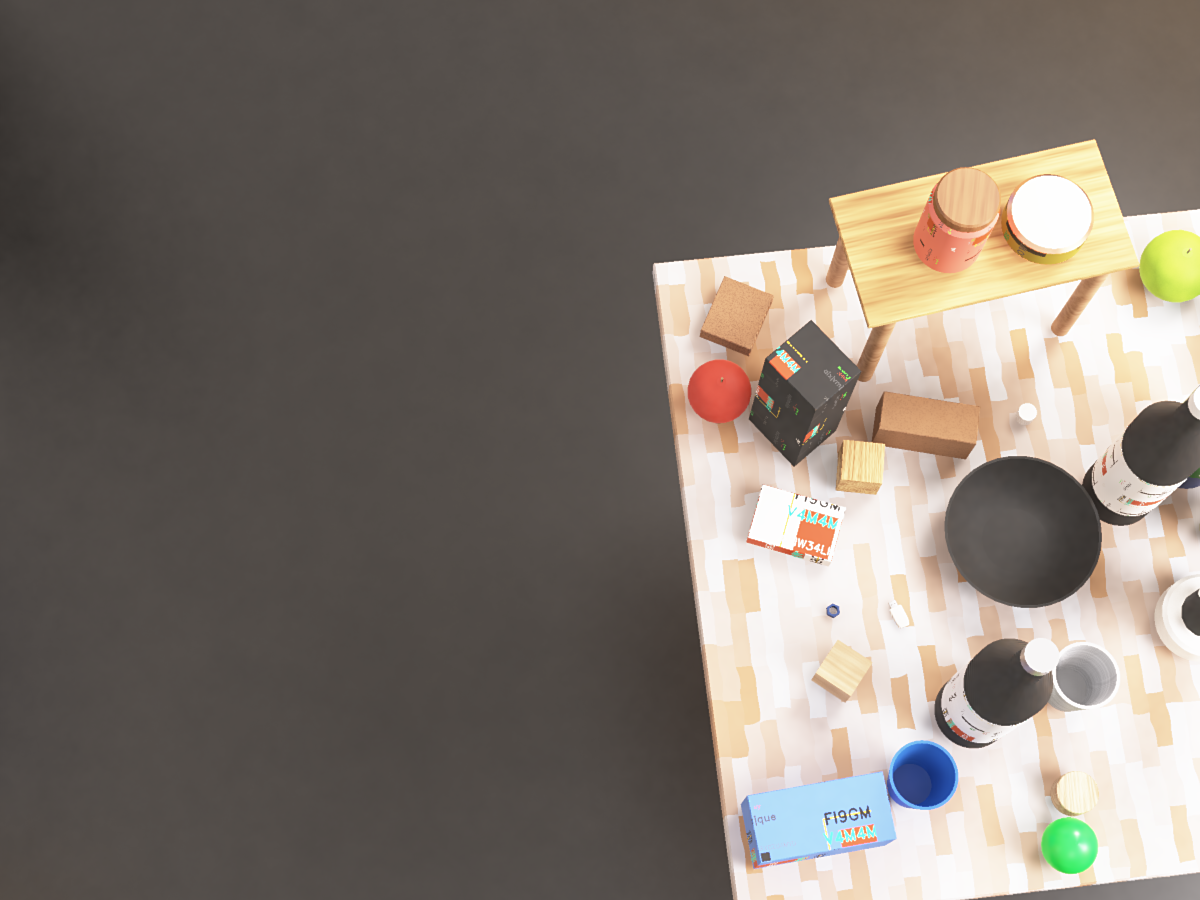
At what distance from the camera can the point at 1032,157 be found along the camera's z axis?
1.844m

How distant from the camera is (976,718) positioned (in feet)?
5.683

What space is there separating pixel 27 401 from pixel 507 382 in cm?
68.5

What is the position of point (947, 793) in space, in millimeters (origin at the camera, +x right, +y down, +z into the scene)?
(337, 333, 1781)

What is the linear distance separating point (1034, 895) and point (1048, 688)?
85.8 centimetres

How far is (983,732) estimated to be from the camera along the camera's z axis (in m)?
1.765

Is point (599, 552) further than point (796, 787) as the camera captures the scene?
Yes

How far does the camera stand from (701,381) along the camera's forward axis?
1914mm

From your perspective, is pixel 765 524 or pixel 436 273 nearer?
pixel 765 524

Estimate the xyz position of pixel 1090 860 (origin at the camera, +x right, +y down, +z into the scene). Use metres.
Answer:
(0.476, 0.399, 1.785)

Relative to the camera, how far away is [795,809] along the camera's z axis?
1.765 meters

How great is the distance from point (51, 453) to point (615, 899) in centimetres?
100.5

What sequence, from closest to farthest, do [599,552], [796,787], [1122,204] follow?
[796,787] → [599,552] → [1122,204]

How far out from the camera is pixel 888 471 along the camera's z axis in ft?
6.386

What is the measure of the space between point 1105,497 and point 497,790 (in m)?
0.968

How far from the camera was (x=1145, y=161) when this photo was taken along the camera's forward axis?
2.750 meters

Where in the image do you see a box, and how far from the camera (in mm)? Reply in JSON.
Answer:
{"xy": [796, 525], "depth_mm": 1905}

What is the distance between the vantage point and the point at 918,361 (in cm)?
198.4
